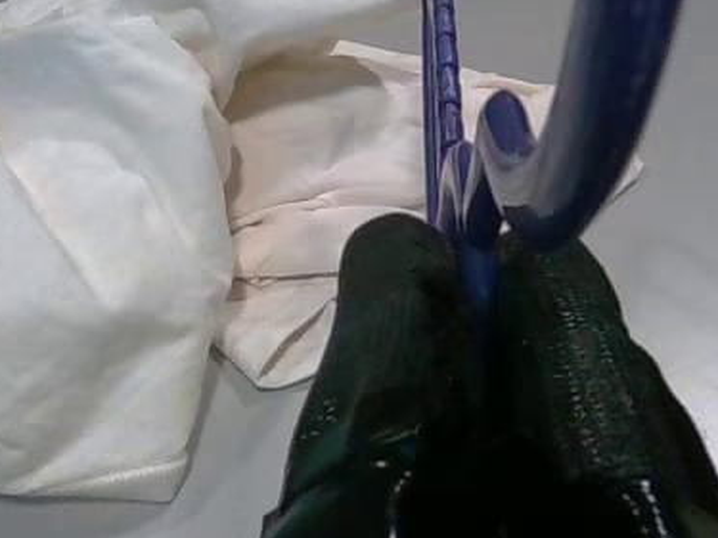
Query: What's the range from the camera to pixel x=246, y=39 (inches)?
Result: That's 10.6 in.
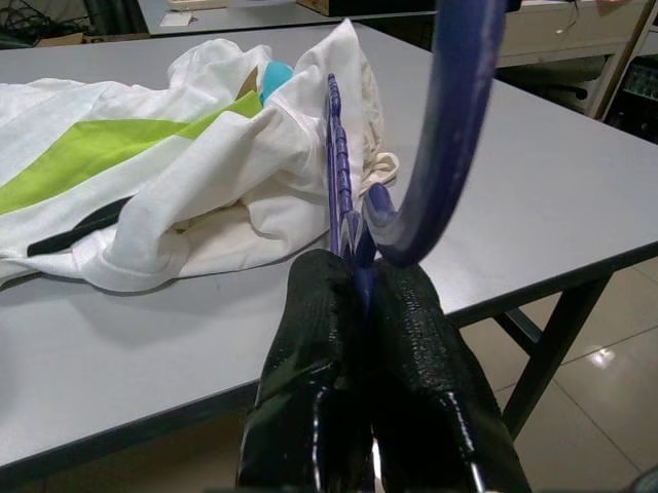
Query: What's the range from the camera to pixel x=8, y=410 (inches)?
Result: That's 6.9 in.
